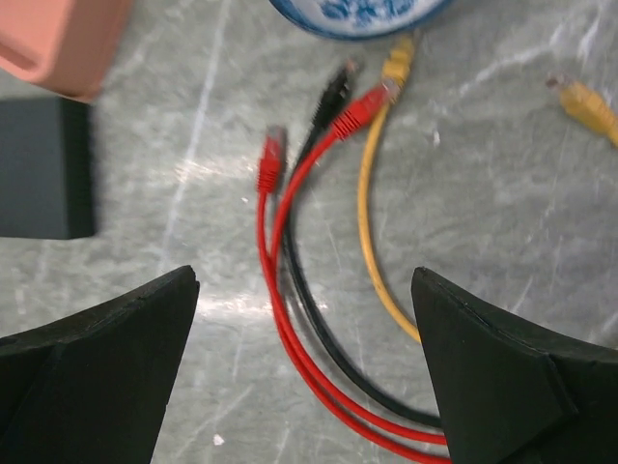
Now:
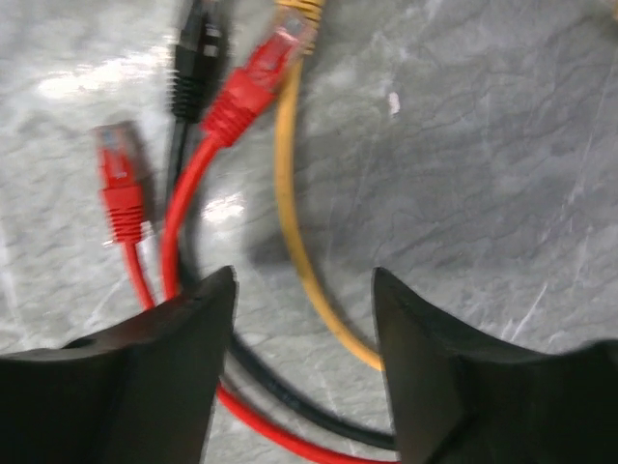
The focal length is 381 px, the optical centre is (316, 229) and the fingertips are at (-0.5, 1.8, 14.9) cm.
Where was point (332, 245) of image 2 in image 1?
[385, 223]
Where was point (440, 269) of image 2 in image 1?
[456, 252]
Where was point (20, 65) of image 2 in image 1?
[239, 93]
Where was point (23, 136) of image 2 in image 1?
[223, 129]
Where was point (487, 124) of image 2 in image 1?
[491, 157]
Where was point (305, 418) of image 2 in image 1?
[340, 369]
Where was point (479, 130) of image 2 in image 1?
[486, 160]
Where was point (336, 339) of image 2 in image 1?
[377, 299]
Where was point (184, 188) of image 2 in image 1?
[309, 162]
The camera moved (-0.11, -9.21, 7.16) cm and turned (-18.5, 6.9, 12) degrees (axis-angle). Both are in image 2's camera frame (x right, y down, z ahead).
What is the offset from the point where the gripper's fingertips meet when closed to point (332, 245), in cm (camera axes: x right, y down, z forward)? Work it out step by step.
In image 1: (385, 223)
Lens distortion: small
Without the rotation = (385, 223) rotated by (18.5, -6.9, -12) degrees = (325, 86)
Shift in y = 86 − 245 = -159 px
Pixels from centre = 86 − 229 = -143 px
Depth = (focal length × move down − pixels from centre × move ahead) / shift = (381 × (-9.21) − (-143) × 7.16) / (-159) = (-3509.01 − (-1023.88)) / (-159) = -2485.13 / (-159) = 15.6 cm
Right of the camera = (x − centre x) × depth / focal length = (332 − 316) × 15.6 / 381 = 0.7 cm
Down from the camera = (y − centre y) × depth / focal length = (245 − 229) × 15.6 / 381 = 0.7 cm
Offset = (right, down, depth) − fingertips = (0.7, 0.7, 15.6) − (-0.5, 1.8, 14.9) = (1.2, -1.1, 0.7) cm
Is that point where the fingertips would close? maybe
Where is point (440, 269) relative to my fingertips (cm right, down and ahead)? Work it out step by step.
In image 1: (456, 252)
Lens distortion: small
Without the rotation = (456, 252) rotated by (18.5, -6.9, -12) degrees = (400, 103)
Shift in y = 103 − 269 = -166 px
Pixels from centre = 103 − 229 = -126 px
Depth = (focal length × move down − pixels from centre × move ahead) / shift = (381 × (-9.21) − (-126) × 7.16) / (-166) = (-3509.01 − (-902.16)) / (-166) = -2606.85 / (-166) = 15.7 cm
Right of the camera = (x − centre x) × depth / focal length = (440 − 316) × 15.7 / 381 = 5.1 cm
Down from the camera = (y − centre y) × depth / focal length = (269 − 229) × 15.7 / 381 = 1.6 cm
Offset = (right, down, depth) − fingertips = (5.1, 1.6, 15.7) − (-0.5, 1.8, 14.9) = (5.6, -0.2, 0.8) cm
Is that point where the fingertips would close? no
